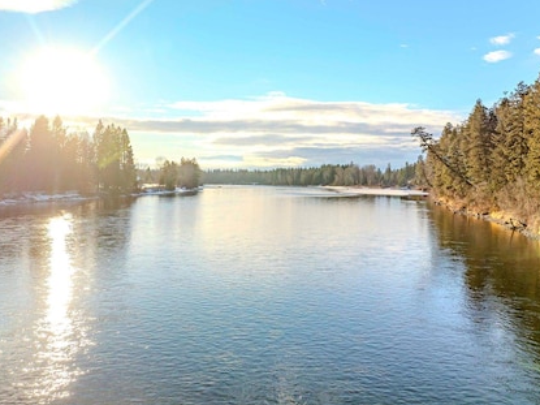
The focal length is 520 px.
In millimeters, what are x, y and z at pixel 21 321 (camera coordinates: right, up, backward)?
(-11329, -5381, -25970)

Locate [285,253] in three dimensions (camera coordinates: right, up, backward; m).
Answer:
(1.47, -4.43, -46.59)

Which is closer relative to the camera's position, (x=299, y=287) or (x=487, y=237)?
(x=299, y=287)

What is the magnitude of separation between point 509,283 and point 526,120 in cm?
4211

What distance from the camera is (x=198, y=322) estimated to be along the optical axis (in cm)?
2534

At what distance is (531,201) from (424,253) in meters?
27.3

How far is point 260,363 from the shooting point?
19858 millimetres

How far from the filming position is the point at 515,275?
3537cm

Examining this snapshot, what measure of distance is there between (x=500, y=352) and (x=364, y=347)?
17.7 ft

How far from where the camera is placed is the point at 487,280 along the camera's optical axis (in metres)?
34.2

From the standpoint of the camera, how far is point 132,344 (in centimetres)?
2232

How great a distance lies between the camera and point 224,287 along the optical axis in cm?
3279

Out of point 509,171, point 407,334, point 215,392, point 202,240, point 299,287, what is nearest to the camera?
point 215,392

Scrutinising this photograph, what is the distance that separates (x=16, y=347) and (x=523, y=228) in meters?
58.3

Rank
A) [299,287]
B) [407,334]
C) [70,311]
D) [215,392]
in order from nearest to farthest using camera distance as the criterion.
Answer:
[215,392], [407,334], [70,311], [299,287]

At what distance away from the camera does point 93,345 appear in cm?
2235

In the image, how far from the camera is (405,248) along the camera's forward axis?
50.2 meters

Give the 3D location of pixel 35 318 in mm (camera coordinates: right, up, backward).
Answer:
(-10888, -5370, -26408)

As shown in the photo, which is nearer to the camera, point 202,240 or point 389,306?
point 389,306

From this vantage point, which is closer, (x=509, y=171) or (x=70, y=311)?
(x=70, y=311)

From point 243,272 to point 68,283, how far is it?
11.1m

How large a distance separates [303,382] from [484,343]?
343 inches

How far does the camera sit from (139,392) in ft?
57.6
